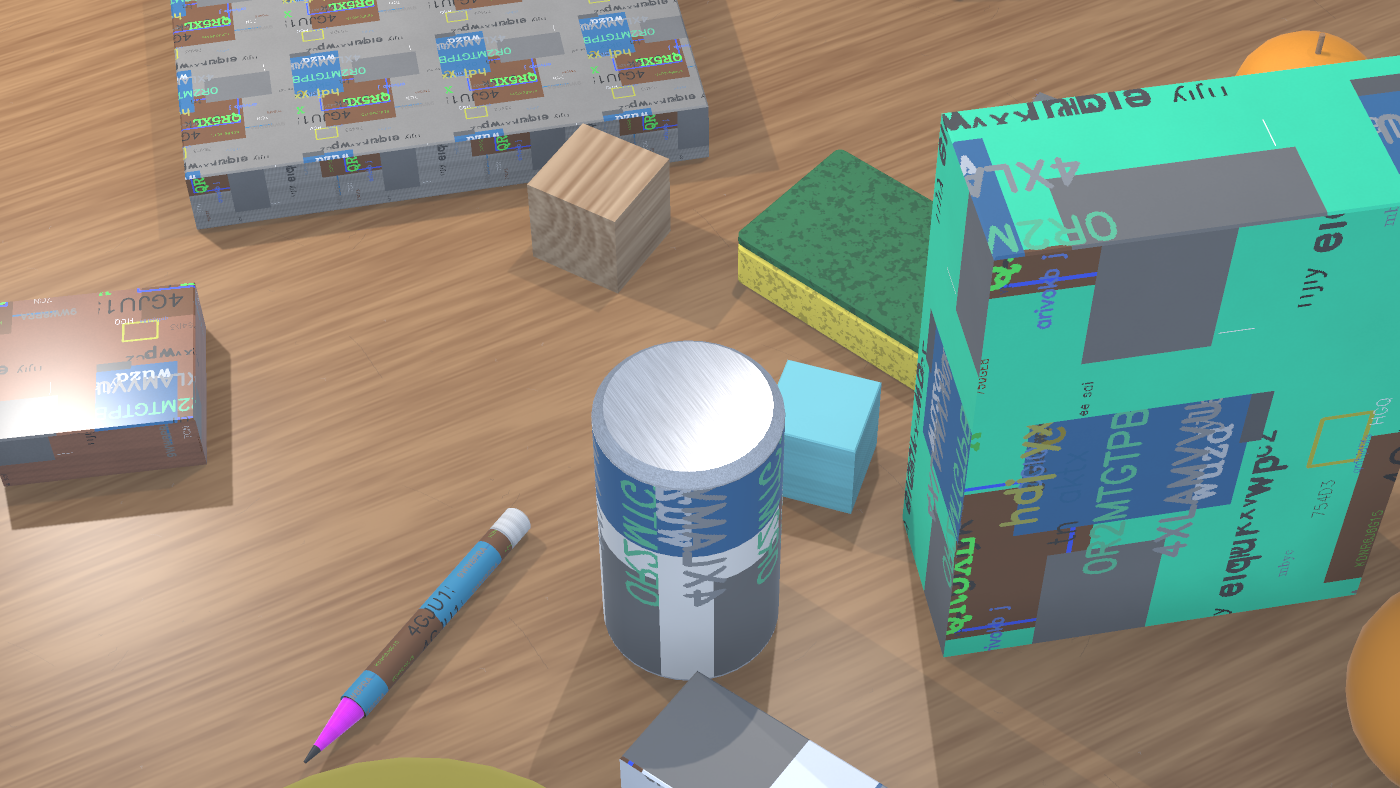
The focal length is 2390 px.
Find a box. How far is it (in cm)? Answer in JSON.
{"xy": [102, 384], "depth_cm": 94.1}
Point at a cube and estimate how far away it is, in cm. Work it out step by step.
Position in the image: (600, 207)
Edges: (570, 272), (627, 142)
Size in pixels = sqrt((627 - 570)**2 + (272 - 142)**2) = 142 px
Real size ~ 6.0 cm
Depth = focal length * real size / size in pixels = 2390 * 6.0 / 142 = 101.0 cm
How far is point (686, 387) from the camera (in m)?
0.815
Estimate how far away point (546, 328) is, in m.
0.998
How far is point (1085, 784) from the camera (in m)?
0.853
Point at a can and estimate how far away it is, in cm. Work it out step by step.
Position in the image: (689, 507)
Edges: (597, 510), (781, 510)
Size in pixels = 781 - 597 = 184 px
Real size ~ 6.4 cm
Depth = focal length * real size / size in pixels = 2390 * 6.4 / 184 = 83.1 cm
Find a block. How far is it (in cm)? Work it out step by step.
Position in the image: (827, 434)
Edges: (805, 501), (837, 372)
Size in pixels = sqrt((837 - 805)**2 + (501 - 372)**2) = 133 px
Real size ~ 5.2 cm
Depth = focal length * real size / size in pixels = 2390 * 5.2 / 133 = 93.4 cm
